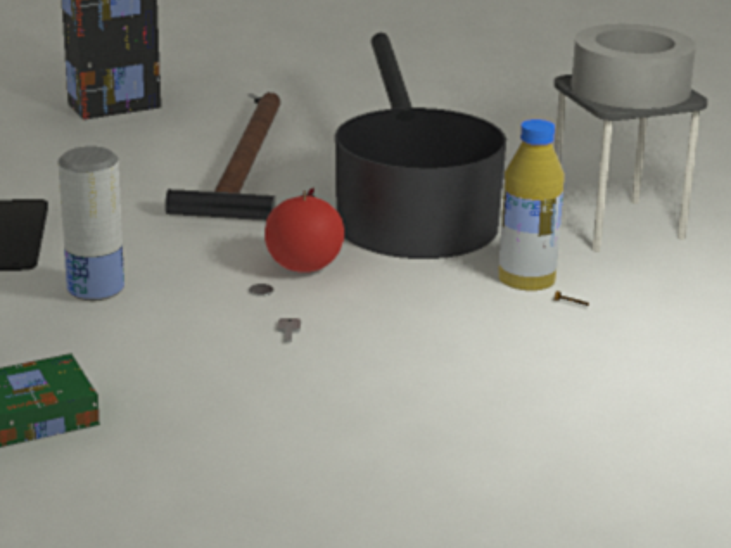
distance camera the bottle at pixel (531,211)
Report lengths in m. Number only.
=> 1.39
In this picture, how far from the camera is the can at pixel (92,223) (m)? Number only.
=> 1.35
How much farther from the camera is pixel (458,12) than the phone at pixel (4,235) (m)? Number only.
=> 0.74
